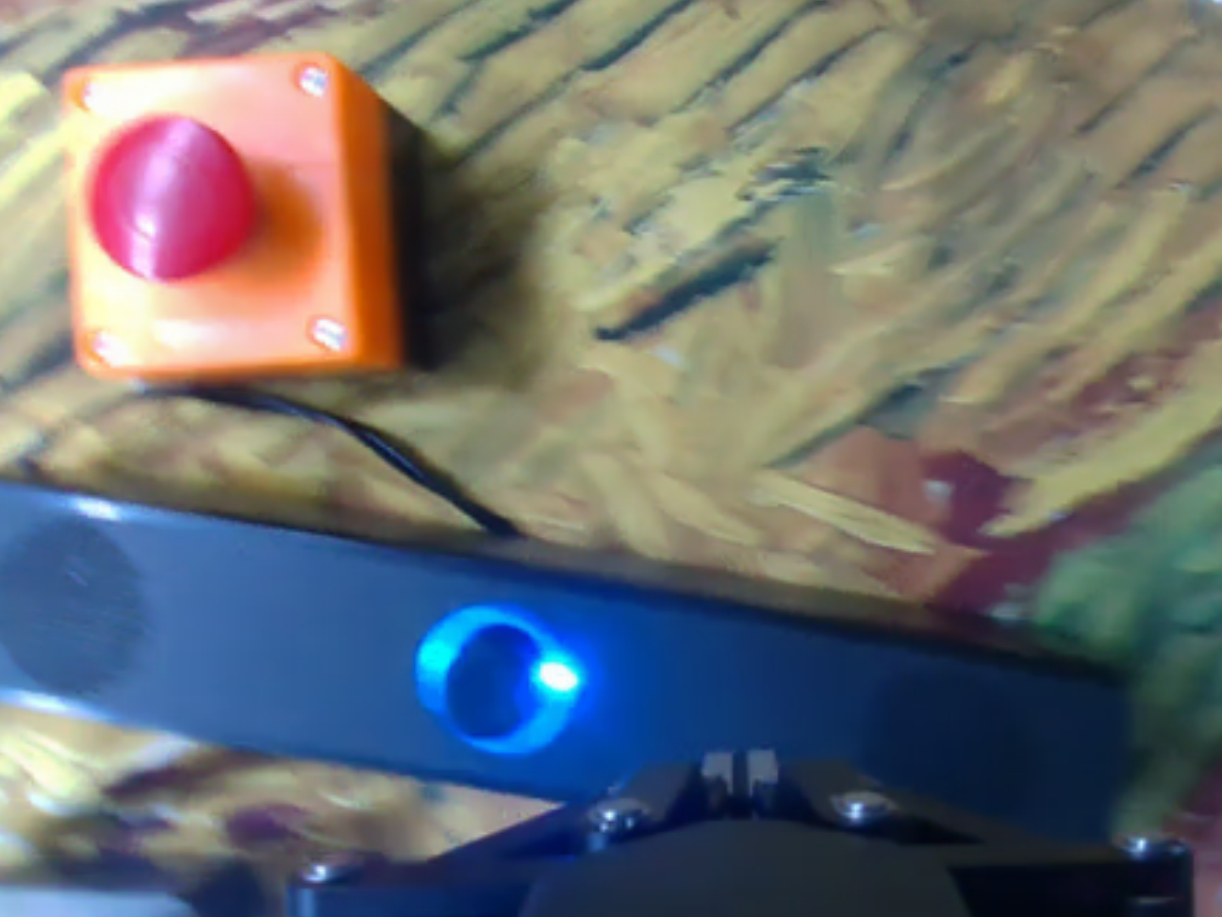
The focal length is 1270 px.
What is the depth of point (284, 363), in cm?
33.1
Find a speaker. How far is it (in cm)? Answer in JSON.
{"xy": [502, 663], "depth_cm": 32.7}
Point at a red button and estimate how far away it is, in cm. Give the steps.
Position in the image: (173, 208)
Opposite edges: (92, 223), (248, 171)
Apparent span = sqrt((248 - 92)^2 + (223 - 171)^2) = 164 px
Actual span ≈ 3.9 cm
Depth = focal length * actual span / apparent span = 1270 * 3.9 / 164 = 30.2 cm
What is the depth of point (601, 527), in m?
0.383
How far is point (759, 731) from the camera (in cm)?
32.4
